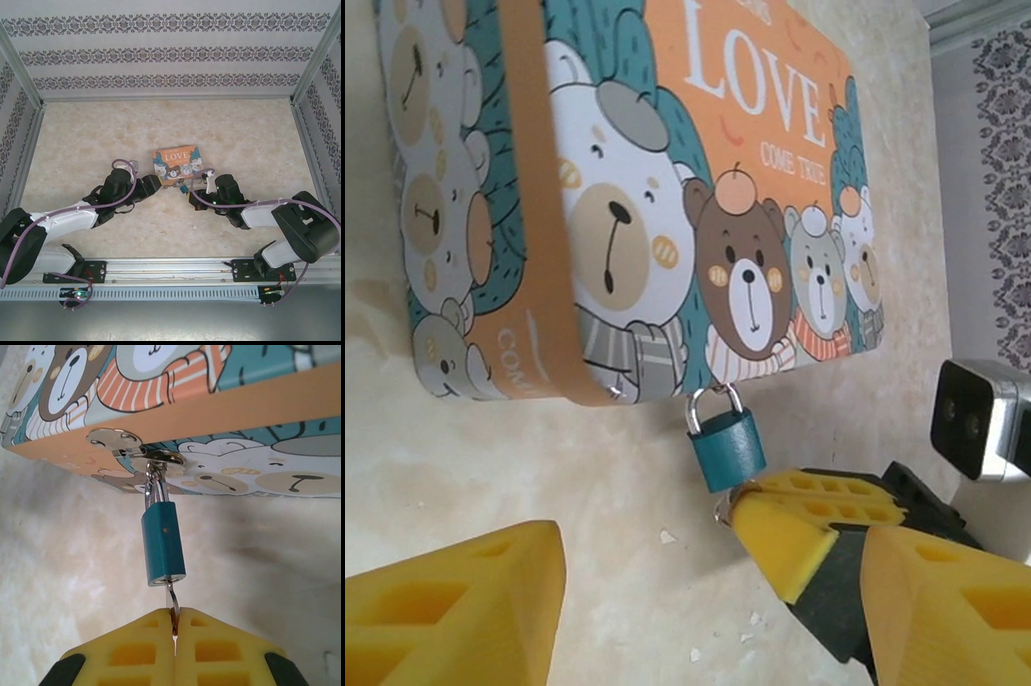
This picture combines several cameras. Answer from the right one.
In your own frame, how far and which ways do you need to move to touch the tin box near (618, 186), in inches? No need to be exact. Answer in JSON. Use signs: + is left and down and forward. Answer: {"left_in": 1, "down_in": -2, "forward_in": 2}
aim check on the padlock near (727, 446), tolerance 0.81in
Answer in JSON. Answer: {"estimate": false}
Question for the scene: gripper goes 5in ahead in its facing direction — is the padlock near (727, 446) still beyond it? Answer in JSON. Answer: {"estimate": false}
